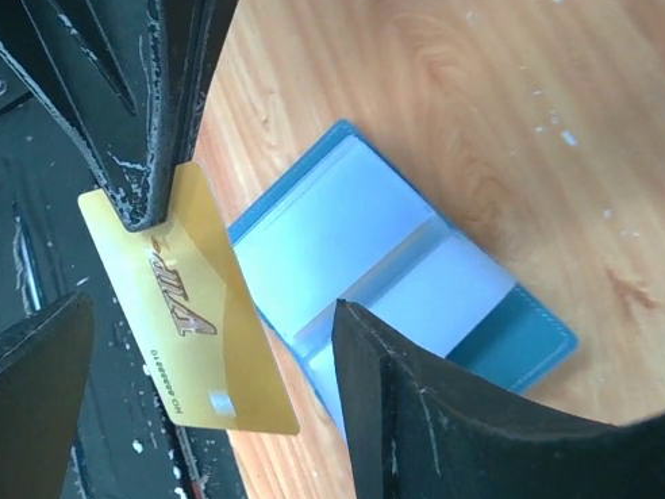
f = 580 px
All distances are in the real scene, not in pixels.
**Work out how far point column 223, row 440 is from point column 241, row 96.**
7.6 inches

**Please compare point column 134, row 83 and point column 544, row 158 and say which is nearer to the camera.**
point column 134, row 83

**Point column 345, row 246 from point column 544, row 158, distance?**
4.0 inches

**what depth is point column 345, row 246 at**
11.5 inches

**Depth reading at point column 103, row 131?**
5.7 inches

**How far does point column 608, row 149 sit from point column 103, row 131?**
9.1 inches

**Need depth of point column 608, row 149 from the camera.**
11.2 inches

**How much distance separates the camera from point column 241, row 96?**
13.1 inches

